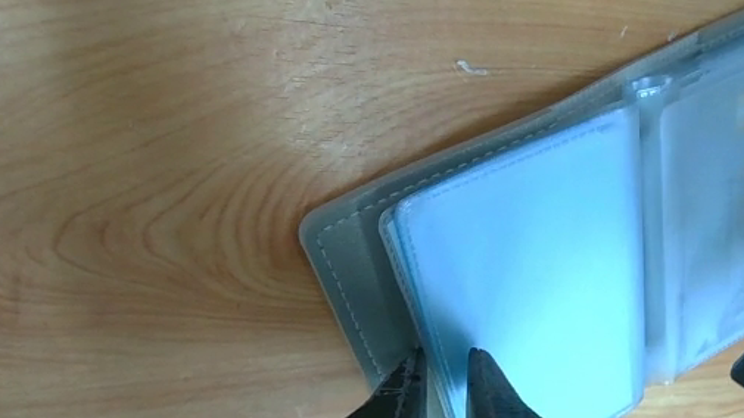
**If the jaws kept going straight ahead, would they pass within 1.9 inches of the card holder at (538, 265)?**
yes

